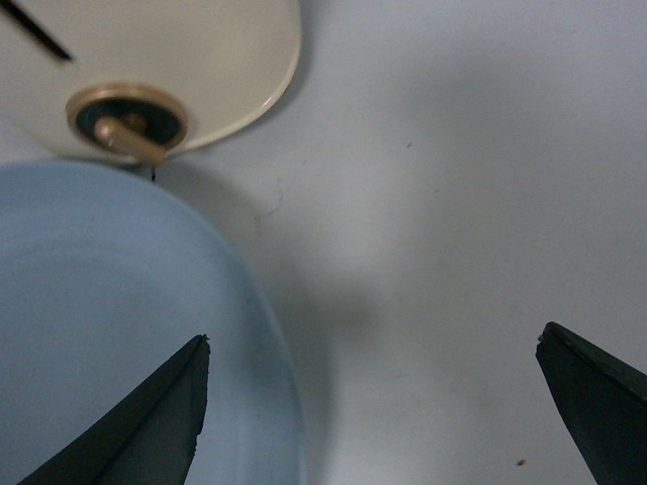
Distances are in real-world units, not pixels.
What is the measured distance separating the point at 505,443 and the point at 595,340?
0.056 metres

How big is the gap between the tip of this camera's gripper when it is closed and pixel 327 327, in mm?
74

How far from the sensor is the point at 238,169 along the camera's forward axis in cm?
19.8

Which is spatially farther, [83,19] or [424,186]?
[424,186]

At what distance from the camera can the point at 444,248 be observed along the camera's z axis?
178 mm

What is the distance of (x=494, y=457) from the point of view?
0.153 meters

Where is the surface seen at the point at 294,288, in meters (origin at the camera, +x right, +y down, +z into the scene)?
(-0.013, 0.018, 0.179)

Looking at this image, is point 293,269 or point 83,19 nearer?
point 83,19

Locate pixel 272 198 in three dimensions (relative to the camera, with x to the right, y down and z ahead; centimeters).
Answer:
(-2.5, -2.3, 19.2)

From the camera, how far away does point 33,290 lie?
0.189 metres

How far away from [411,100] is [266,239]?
0.329 feet

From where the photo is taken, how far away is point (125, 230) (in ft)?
0.601

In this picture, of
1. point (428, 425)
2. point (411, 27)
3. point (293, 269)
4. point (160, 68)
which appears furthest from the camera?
point (411, 27)

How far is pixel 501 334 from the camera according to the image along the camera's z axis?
0.166 meters

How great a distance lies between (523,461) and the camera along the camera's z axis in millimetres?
151

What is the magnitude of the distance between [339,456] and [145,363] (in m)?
0.090

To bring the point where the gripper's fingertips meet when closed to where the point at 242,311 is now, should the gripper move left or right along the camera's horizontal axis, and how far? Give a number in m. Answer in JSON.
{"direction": "left", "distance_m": 0.041}

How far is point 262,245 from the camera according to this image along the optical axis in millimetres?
186

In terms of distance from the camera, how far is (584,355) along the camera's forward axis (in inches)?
3.27

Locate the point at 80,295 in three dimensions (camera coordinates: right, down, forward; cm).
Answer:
(-11.3, 2.2, 18.5)

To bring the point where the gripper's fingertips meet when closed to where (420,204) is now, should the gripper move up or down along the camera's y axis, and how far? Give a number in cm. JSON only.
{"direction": "up", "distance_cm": 4.2}

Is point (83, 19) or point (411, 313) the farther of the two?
point (411, 313)

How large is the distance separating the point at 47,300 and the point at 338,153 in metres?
0.154

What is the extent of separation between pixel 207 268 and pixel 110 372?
0.206 ft

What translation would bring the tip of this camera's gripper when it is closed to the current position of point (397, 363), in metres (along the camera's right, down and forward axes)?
(0.023, 0.026, 0.066)

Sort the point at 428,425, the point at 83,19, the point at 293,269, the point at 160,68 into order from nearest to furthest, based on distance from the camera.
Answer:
1. the point at 83,19
2. the point at 160,68
3. the point at 428,425
4. the point at 293,269

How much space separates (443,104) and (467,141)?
0.024 metres
